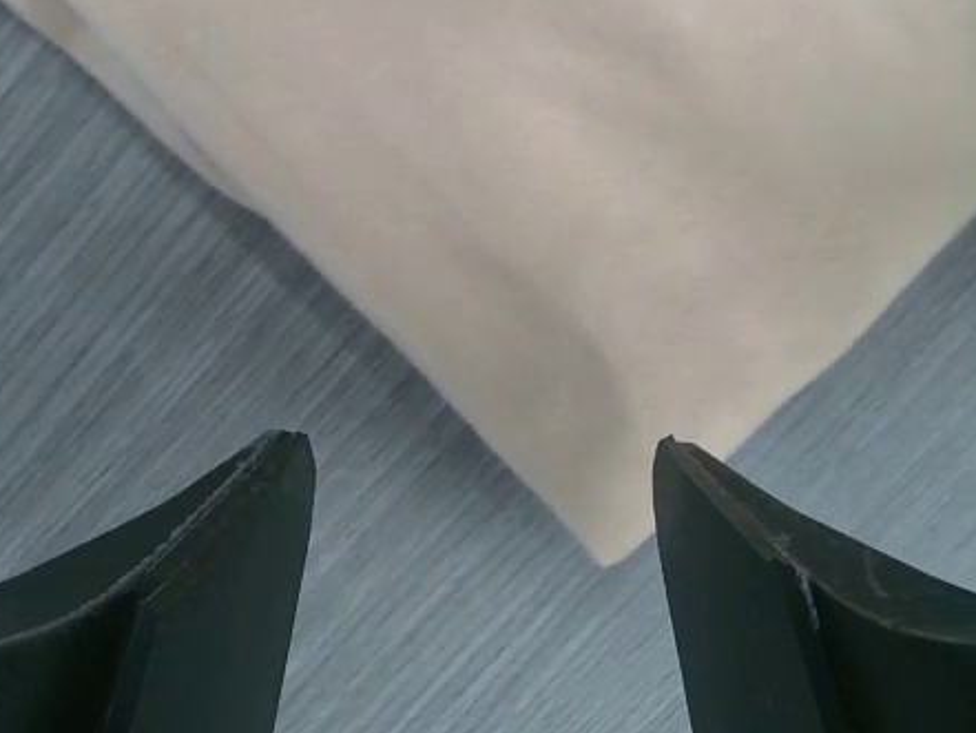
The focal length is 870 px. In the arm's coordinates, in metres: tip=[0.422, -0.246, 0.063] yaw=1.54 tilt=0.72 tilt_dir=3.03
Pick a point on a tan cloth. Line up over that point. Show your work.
Tan cloth: at (618, 100)
Where the gripper would land: (471, 413)
Error right in the picture: about 0.029 m
Error up in the picture: about 0.063 m
Picture right, in the arm's axes = (cos(yaw), sin(yaw)) = (cos(1.54), sin(1.54)) = (0.031, 1.000)
Picture up, in the arm's axes = (-sin(yaw), cos(yaw)) = (-1.000, 0.031)
Move = error right * picture right + error up * picture up = 0.029 * (0.031, 1.000) + 0.063 * (-1.000, 0.031) = (-0.062, 0.031) m
Target = tip + move = (0.422, -0.246) + (-0.062, 0.031) = (0.360, -0.215) m
Length of the move = sqrt((-0.062)^2 + 0.031^2) = 0.069 m
Lined up already (within 0.02 m)? 0.069 >= 0.02, so no
